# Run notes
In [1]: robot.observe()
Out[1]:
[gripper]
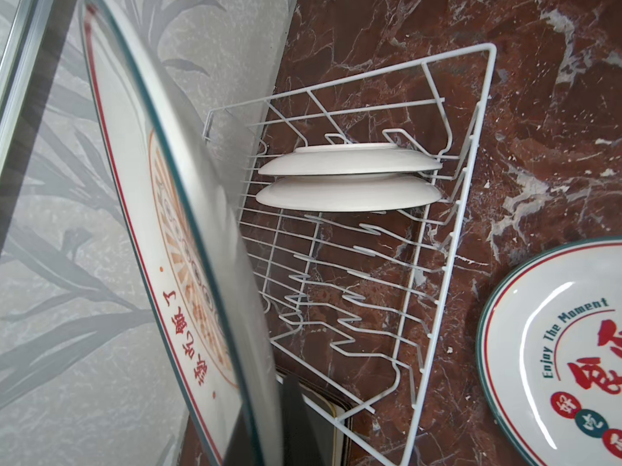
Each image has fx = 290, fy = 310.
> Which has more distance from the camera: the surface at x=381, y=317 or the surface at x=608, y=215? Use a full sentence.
Comparing the surface at x=608, y=215 with the surface at x=381, y=317, the object at greater depth is the surface at x=381, y=317.
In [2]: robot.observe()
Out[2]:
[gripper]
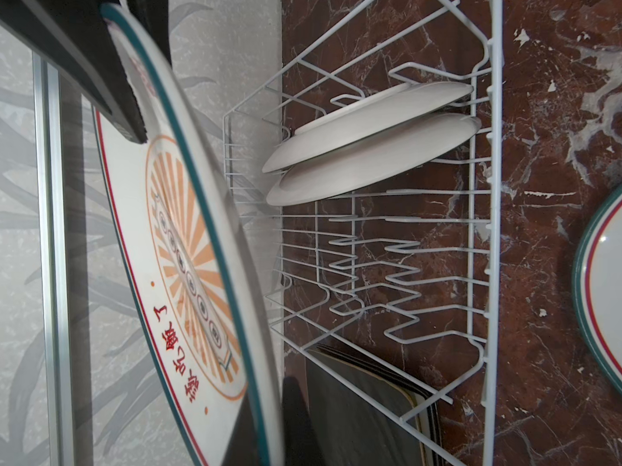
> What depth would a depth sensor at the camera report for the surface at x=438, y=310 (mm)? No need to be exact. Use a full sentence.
Along the camera's viewing axis, the surface at x=438, y=310 is 343 millimeters out.
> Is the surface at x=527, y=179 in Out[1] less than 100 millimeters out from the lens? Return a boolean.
False
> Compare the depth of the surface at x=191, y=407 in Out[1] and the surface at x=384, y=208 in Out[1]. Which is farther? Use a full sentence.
Ranking the surface at x=191, y=407 in Out[1] and the surface at x=384, y=208 in Out[1] by depth, the farther comes out as the surface at x=384, y=208 in Out[1].
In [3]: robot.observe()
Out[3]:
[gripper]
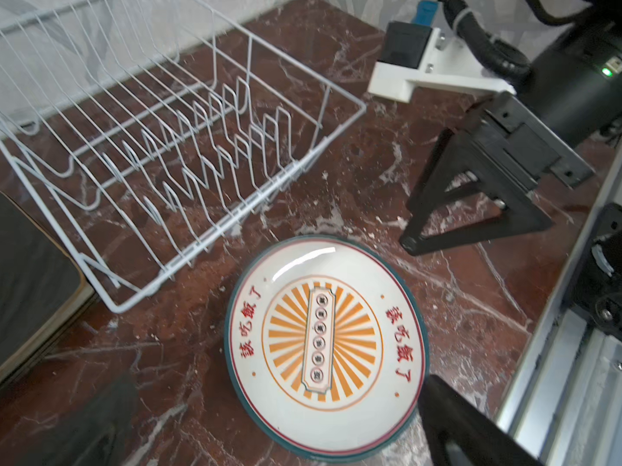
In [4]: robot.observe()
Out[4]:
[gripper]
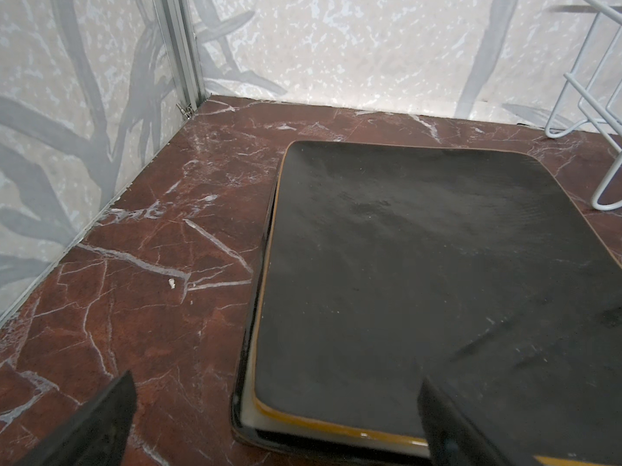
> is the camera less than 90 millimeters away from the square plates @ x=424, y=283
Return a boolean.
False
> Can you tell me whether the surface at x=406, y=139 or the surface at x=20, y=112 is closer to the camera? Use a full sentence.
For the surface at x=406, y=139 versus the surface at x=20, y=112, closer to the camera is the surface at x=20, y=112.
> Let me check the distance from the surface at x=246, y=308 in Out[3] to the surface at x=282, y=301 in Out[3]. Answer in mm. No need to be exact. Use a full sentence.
In the real scene, the surface at x=246, y=308 in Out[3] and the surface at x=282, y=301 in Out[3] are separated by 42 millimeters, point to point.
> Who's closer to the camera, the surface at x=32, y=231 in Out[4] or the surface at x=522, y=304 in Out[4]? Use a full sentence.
When the surface at x=32, y=231 in Out[4] and the surface at x=522, y=304 in Out[4] are compared by distance to the camera, the closer is the surface at x=522, y=304 in Out[4].
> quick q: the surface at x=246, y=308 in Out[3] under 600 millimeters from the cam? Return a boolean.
True
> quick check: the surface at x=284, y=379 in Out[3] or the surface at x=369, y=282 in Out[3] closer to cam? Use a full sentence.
Between the surface at x=284, y=379 in Out[3] and the surface at x=369, y=282 in Out[3], the one closer to the camera is the surface at x=284, y=379 in Out[3].
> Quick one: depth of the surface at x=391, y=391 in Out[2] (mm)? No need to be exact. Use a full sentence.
Looking through the camera, the surface at x=391, y=391 in Out[2] is about 345 millimeters away.
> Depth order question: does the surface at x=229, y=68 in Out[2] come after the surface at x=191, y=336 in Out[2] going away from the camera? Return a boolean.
True
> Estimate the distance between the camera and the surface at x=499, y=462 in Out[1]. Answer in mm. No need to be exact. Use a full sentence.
The depth of the surface at x=499, y=462 in Out[1] is 295 millimeters.
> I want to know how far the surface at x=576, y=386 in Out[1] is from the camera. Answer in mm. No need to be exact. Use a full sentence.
The depth of the surface at x=576, y=386 in Out[1] is 270 millimeters.
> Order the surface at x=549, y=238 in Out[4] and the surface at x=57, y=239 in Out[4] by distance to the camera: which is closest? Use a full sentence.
Comparing the surface at x=549, y=238 in Out[4] and the surface at x=57, y=239 in Out[4], the smaller distance from the camera belongs to the surface at x=549, y=238 in Out[4].
